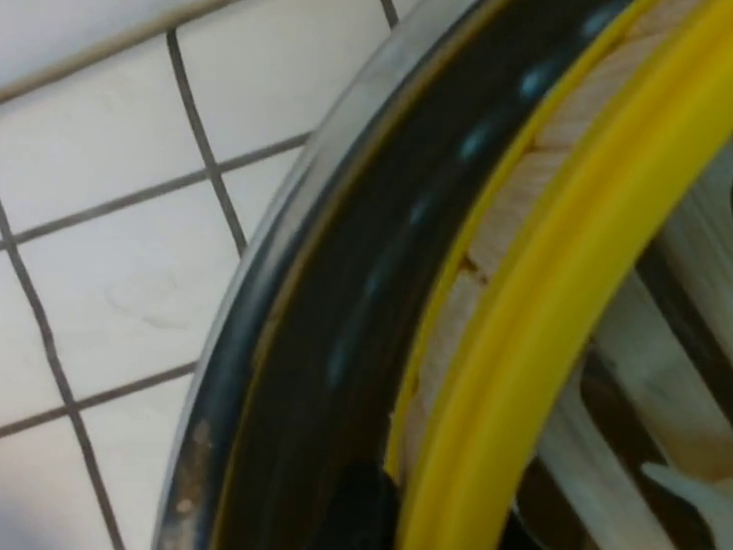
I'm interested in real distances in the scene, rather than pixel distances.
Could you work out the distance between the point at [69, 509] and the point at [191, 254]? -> 58 mm
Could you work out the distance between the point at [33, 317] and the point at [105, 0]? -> 67 mm
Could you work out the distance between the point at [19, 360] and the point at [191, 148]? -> 57 mm
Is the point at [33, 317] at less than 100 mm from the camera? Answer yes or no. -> No
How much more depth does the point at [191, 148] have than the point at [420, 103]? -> 45 mm
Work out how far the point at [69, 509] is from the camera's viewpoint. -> 189 mm
